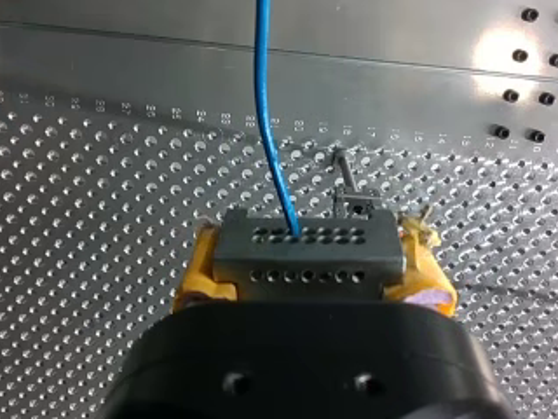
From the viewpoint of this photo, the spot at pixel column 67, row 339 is 53.5 centimeters away.
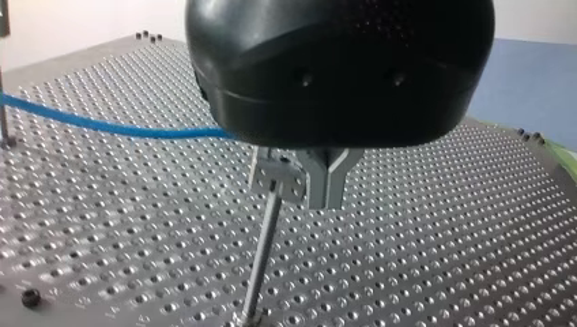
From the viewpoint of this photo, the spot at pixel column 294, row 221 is 38.4 centimeters away.
